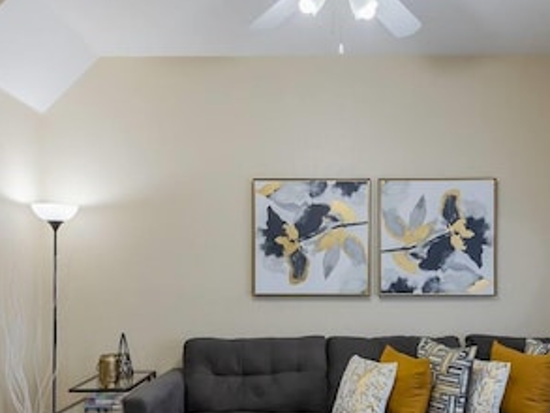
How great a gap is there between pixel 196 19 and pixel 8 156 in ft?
4.71

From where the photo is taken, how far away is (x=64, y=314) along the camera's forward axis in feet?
12.7

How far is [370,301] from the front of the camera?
369 centimetres

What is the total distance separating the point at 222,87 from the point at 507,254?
2.24 m

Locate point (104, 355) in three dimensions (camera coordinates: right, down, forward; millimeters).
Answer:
(-1087, 970, 3620)

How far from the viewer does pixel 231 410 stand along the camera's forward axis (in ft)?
11.0

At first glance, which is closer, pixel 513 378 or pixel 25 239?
pixel 513 378

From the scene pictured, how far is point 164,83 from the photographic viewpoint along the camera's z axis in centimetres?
404

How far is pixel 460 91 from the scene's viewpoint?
150 inches

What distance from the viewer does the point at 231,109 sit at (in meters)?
3.97

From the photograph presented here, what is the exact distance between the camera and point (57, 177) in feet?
13.2

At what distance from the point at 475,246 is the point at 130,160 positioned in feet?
7.90

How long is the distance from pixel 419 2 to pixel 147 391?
8.37 feet

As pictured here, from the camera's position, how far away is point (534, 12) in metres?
3.22

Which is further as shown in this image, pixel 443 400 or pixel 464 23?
pixel 464 23

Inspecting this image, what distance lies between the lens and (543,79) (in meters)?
3.78

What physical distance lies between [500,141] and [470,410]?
1839mm

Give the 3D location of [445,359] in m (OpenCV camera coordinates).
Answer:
(0.97, 0.87, 3.01)

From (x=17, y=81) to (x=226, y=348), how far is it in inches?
81.2

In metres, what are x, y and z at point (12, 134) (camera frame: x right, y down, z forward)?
(-1.62, -0.42, 3.74)

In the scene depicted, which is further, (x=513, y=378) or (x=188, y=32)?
(x=188, y=32)
